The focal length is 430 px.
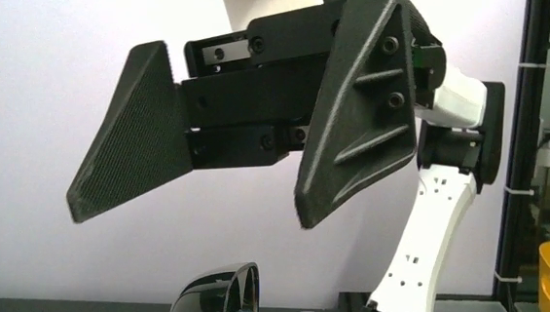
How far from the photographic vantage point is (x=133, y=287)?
2.707ft

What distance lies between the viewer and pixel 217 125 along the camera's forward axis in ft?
0.720

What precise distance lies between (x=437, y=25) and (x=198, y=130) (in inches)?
22.44

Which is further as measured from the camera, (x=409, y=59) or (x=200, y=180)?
(x=200, y=180)

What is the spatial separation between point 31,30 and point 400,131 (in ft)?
2.539

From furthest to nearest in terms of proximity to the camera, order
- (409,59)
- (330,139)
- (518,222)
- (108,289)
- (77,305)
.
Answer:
(108,289), (77,305), (518,222), (409,59), (330,139)

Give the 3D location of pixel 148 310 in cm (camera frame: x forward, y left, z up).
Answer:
(75.4, 22.3, -27.3)

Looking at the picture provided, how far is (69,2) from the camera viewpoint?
2.395 ft

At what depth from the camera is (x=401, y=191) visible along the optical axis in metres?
0.740

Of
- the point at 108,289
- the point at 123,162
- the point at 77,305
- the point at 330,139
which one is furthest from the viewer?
the point at 108,289

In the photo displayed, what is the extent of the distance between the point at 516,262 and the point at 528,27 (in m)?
0.393

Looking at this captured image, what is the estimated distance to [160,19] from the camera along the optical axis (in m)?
0.721

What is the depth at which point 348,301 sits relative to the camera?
29.73 inches

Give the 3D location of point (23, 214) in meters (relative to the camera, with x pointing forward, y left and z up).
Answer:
(0.820, 0.474, -0.112)

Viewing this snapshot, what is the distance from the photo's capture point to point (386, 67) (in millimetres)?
160

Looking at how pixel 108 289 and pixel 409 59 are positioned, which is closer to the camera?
pixel 409 59

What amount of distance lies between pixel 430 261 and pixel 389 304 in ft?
0.210

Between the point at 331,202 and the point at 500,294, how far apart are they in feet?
2.479

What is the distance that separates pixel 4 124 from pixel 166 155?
72.6 centimetres

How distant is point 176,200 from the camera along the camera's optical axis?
0.784 m

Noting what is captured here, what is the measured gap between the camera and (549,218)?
2.795 metres

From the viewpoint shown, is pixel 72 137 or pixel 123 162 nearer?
pixel 123 162

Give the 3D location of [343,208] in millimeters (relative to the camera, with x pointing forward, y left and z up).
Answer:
(757, -124, -94)
